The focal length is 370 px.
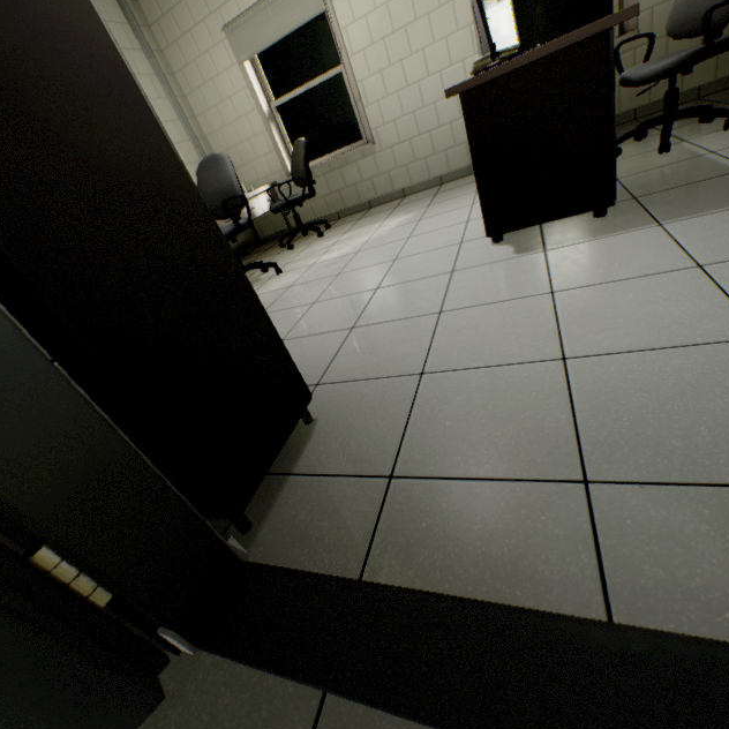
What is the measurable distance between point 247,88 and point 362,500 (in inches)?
218

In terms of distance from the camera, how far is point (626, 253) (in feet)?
5.47

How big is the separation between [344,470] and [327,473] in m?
0.06

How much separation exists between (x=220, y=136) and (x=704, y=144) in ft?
17.5

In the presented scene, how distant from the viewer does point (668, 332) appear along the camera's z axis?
3.85ft

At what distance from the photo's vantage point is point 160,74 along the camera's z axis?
4.62 metres

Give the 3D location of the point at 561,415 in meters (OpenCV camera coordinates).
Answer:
(0.56, 0.15, 1.06)

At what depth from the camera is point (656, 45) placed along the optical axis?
135 inches

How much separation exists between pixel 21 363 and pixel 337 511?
31.1 inches

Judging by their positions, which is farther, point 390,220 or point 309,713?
point 390,220

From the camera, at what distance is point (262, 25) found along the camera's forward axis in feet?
13.9

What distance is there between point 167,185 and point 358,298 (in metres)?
1.53

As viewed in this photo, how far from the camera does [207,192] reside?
3646mm

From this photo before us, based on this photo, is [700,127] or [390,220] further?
[390,220]

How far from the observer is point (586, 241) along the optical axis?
6.26 ft

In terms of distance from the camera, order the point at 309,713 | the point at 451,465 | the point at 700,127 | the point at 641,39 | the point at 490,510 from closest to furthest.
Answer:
the point at 309,713 < the point at 490,510 < the point at 451,465 < the point at 700,127 < the point at 641,39

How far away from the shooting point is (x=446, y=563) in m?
0.83

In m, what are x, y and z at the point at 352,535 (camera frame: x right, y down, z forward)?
(-0.03, 0.46, 0.98)

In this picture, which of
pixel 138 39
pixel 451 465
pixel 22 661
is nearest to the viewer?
pixel 22 661

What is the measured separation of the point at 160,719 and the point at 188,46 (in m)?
6.34

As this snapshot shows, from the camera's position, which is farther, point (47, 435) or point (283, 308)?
point (283, 308)

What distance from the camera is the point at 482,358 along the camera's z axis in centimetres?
141

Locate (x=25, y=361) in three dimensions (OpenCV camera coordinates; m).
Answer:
(-0.59, 0.00, 0.64)
